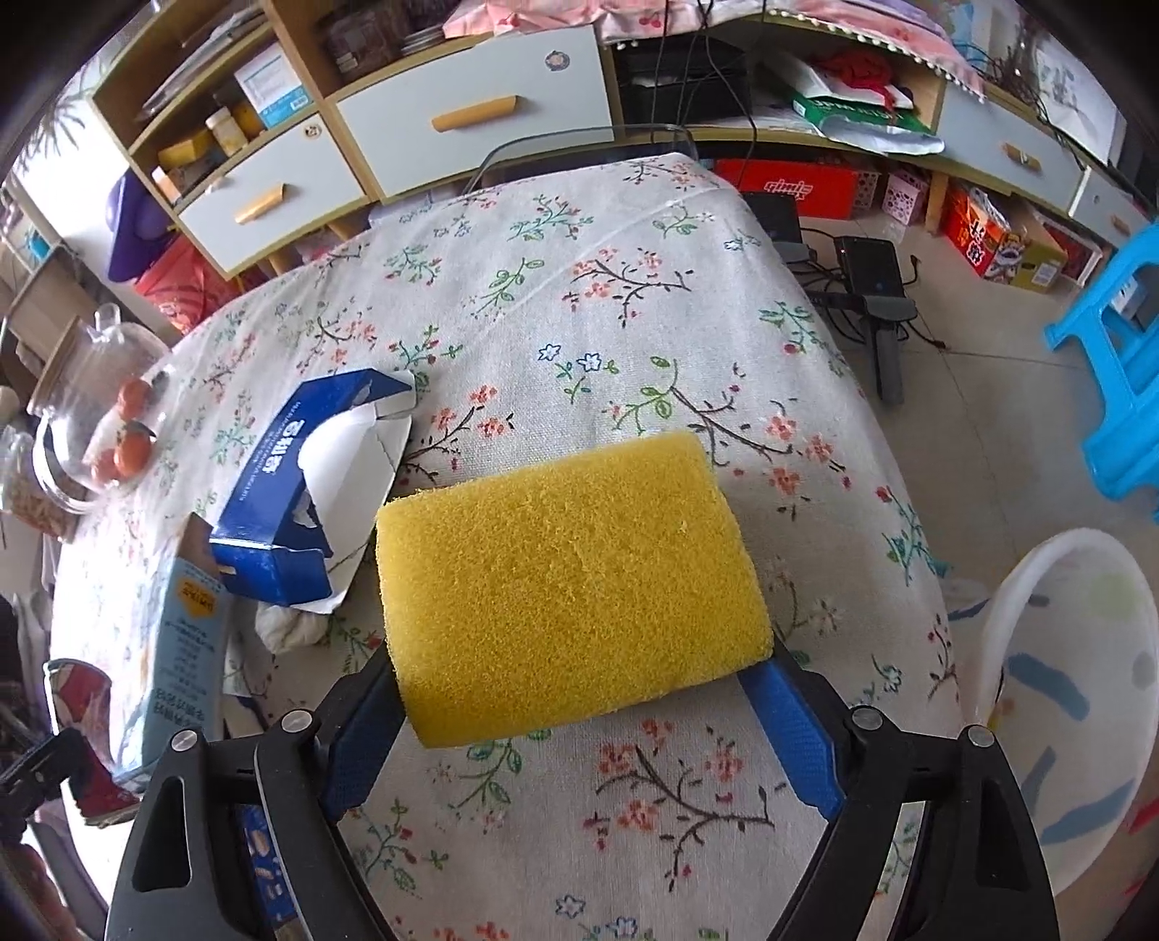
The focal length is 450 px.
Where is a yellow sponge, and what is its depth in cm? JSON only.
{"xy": [573, 580], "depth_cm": 9.3}
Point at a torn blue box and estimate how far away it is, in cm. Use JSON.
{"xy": [290, 493], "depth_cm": 13.4}
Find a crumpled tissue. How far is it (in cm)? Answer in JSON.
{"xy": [287, 627], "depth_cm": 12.8}
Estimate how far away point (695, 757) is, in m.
0.111
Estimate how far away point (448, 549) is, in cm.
9.5
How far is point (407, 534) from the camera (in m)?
0.096
